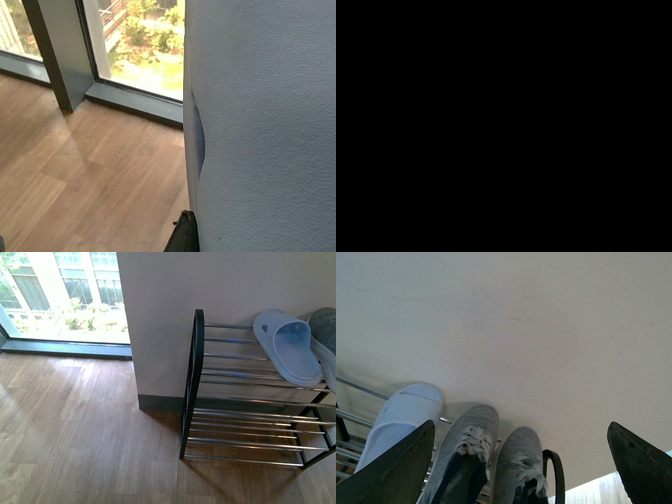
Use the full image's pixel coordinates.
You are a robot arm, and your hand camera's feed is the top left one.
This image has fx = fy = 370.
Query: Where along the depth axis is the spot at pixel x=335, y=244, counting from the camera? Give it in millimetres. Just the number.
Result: 60
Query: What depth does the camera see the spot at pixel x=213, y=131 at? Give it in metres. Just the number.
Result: 0.077
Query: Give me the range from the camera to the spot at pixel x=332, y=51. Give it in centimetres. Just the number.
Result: 7.2
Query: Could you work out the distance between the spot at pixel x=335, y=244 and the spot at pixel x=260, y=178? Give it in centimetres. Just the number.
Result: 1.7
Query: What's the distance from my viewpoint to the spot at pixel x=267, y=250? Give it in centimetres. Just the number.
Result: 6.3
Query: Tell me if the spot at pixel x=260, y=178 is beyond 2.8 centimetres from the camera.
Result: Yes
